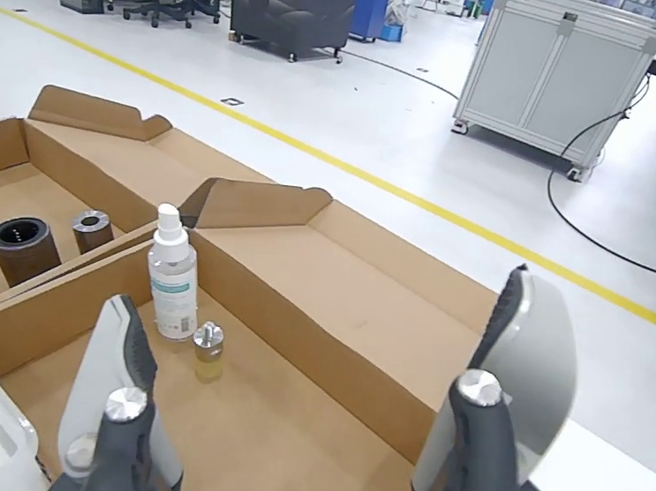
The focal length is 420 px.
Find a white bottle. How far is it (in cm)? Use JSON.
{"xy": [170, 256], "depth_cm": 34.4}
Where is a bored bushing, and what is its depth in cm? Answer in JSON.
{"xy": [21, 243], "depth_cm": 37.7}
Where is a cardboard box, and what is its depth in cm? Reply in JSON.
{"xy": [347, 331], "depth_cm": 37.3}
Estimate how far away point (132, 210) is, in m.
0.483
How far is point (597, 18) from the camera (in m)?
2.160
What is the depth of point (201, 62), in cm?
300.2
